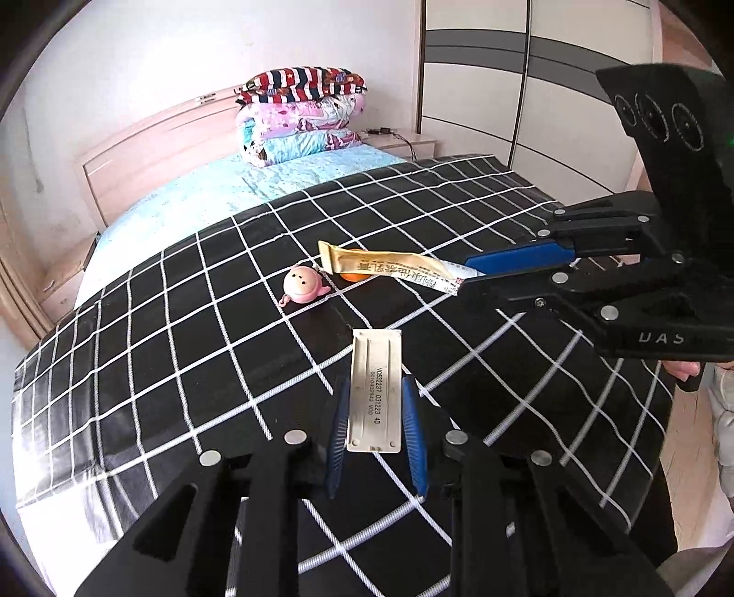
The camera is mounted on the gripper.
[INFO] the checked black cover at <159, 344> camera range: 7.3 inches
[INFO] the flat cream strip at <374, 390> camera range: 5.0 inches
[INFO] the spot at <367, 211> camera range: 12.0 inches
